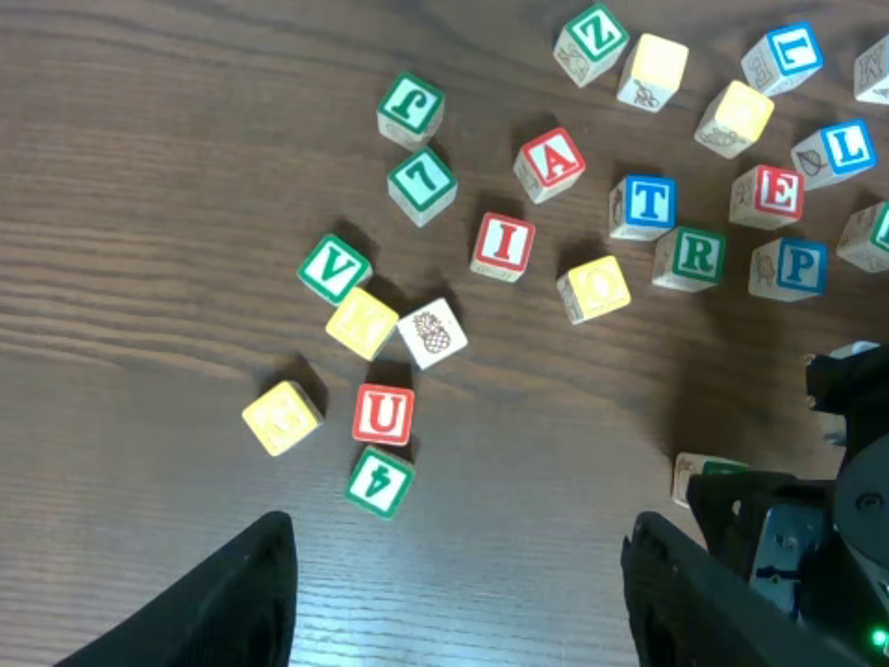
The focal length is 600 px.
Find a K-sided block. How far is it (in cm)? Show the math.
Position in the image: (832, 156)
Edge pixels: (824, 128), (843, 181)
Apparent size = sqrt((843 - 824)^2 + (181 - 128)^2) = 56 px
True size ≈ 3.4 cm
Depth = focal length * true size / apparent size = 600 * 3.4 / 56 = 36.4 cm
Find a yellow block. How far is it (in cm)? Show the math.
Position in the image: (363, 321)
Edge pixels: (339, 306), (385, 339)
Apparent size = sqrt((385 - 339)^2 + (339 - 306)^2) = 57 px
True size ≈ 3.2 cm
Depth = focal length * true size / apparent size = 600 * 3.2 / 57 = 33.7 cm
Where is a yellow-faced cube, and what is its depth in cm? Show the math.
Position in the image: (280, 415)
Edge pixels: (256, 436), (306, 399)
Apparent size = sqrt((306 - 256)^2 + (436 - 399)^2) = 62 px
True size ≈ 3.3 cm
Depth = focal length * true size / apparent size = 600 * 3.3 / 62 = 31.9 cm
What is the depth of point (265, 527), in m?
0.086
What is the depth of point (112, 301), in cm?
35.3
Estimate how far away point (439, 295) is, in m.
0.368
